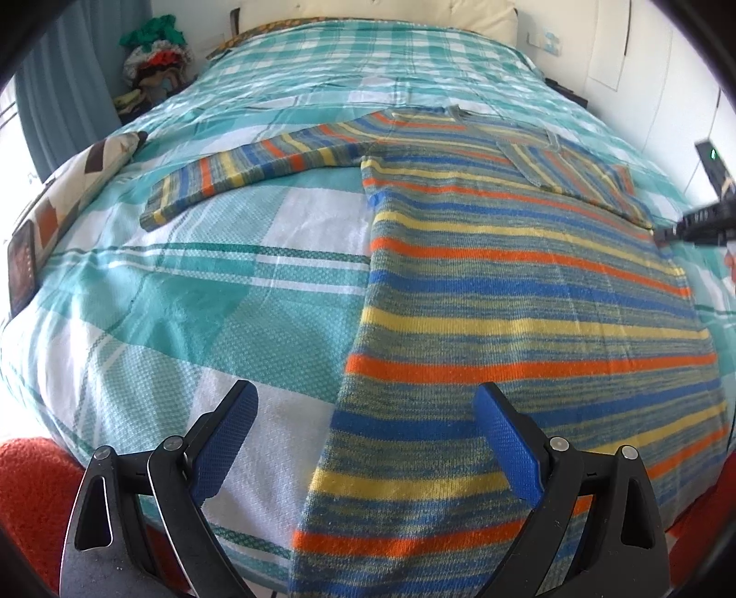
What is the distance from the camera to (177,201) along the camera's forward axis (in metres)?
0.210

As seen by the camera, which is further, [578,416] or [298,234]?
[298,234]

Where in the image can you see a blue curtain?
(65, 74)

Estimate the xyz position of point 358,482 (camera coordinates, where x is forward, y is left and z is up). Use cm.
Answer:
(9.5, 0.2, -6.9)

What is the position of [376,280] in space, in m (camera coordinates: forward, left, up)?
(0.154, -0.007, 0.013)

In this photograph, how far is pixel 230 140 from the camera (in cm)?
30.5

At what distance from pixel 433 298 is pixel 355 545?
12.5cm

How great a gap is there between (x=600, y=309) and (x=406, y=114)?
33.6 cm

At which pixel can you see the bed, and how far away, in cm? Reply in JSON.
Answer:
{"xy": [184, 285], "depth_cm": 16.2}

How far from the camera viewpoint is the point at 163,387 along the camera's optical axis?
0.114 meters

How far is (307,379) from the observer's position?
0.125m

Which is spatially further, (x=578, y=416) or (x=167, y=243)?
(x=167, y=243)

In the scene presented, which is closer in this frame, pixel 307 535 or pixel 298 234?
pixel 307 535

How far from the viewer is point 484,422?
0.318ft

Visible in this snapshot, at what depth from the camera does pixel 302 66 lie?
75.5cm

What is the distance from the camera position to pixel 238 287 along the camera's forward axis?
6.40 inches

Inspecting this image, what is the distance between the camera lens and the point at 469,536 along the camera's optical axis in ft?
0.265

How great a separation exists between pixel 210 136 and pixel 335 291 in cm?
36.8

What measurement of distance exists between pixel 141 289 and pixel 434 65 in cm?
111.0

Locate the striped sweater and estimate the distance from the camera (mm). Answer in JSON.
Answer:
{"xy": [529, 295], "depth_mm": 148}
